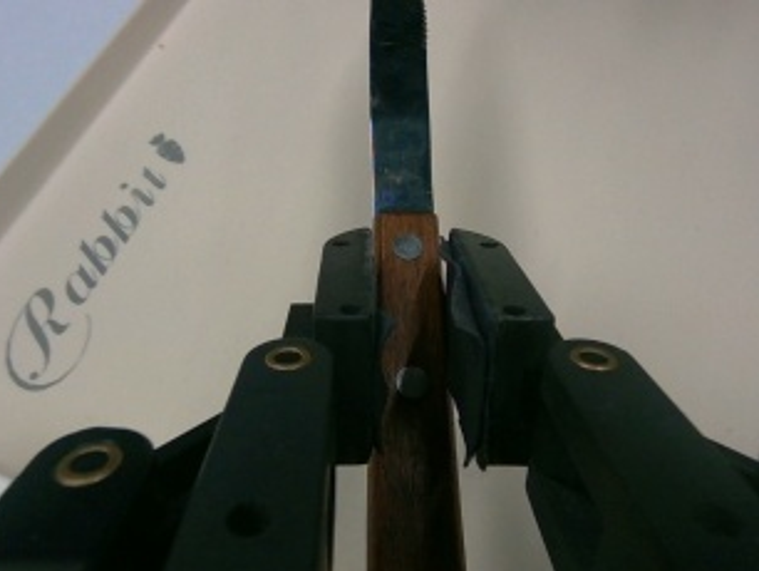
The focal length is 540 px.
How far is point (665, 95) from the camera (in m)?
0.18
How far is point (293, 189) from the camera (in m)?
0.18
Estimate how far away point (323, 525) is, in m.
0.05
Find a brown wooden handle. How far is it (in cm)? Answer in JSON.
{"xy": [415, 559], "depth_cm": 8.2}
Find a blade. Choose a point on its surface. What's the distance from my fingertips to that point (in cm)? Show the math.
Where the fingertips would meet: at (422, 307), depth ≈ 11.2 cm
Blade: at (412, 150), depth ≈ 11.4 cm
Forward = object depth − fingertip depth = 11.4 − 11.2 = 0.2 cm
Right of the fingertips ≈ -0.2 cm
Down from the fingertips ≈ -3.3 cm
Total distance = √(forward² + right² + down²) = √(0.2² + (-0.2)² + (-3.3)²) = 3.3 cm
